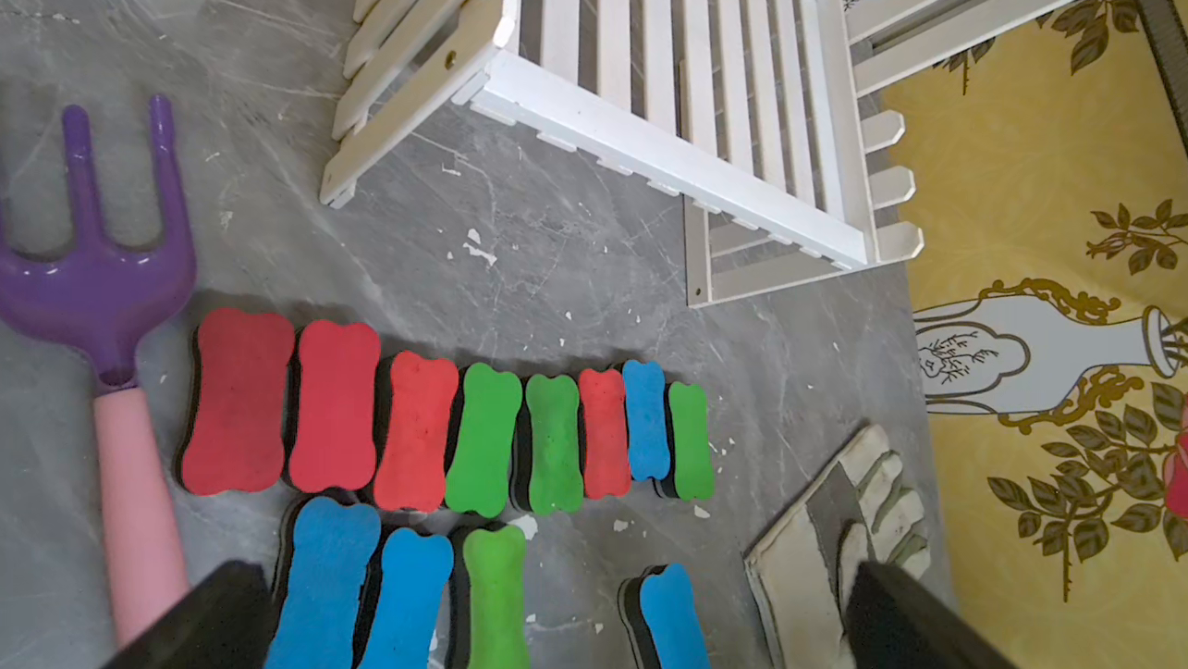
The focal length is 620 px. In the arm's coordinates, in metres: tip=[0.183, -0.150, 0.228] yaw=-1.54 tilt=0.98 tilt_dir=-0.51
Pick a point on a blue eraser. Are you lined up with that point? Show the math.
Blue eraser: at (308, 666)
Where the gripper would land if it went straight down: (225, 516)
Gap right in the image ≈ 0.035 m
Gap up in the image ≈ -0.055 m
Image right, in the arm's axes = (cos(yaw), sin(yaw)) = (cos(-1.54), sin(-1.54)) = (0.031, -1.000)
Image up, in the arm's axes = (-sin(yaw), cos(yaw)) = (1.000, 0.031)
Move = gap right × image right + gap up × image up = 0.035 × (0.031, -1.000) + (-0.055) × (1.000, 0.031) = (-0.054, -0.037) m
Goal = tip + move = (0.183, -0.150) + (-0.054, -0.037) = (0.129, -0.187) m
Length of the move = √((-0.054)² + (-0.037)²) = 0.065 m
Lined up (within 0.02 m)? 0.065 ≥ 0.02, so no
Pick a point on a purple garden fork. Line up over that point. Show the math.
Purple garden fork: at (86, 300)
Where the gripper would land if it went straight down: (225, 516)
Gap right in the image ≈ -0.066 m
Gap up in the image ≈ 0.078 m
Image right, in the arm's axes = (cos(yaw), sin(yaw)) = (cos(-1.54), sin(-1.54)) = (0.031, -1.000)
Image up, in the arm's axes = (-sin(yaw), cos(yaw)) = (1.000, 0.031)
Move = gap right × image right + gap up × image up = -0.066 × (0.031, -1.000) + 0.078 × (1.000, 0.031) = (0.076, 0.068) m
Goal = tip + move = (0.183, -0.150) + (0.076, 0.068) = (0.259, -0.082) m
Length of the move = √(0.076² + 0.068²) = 0.102 m
Already lined up (within 0.02 m)? 0.102 ≥ 0.02, so no
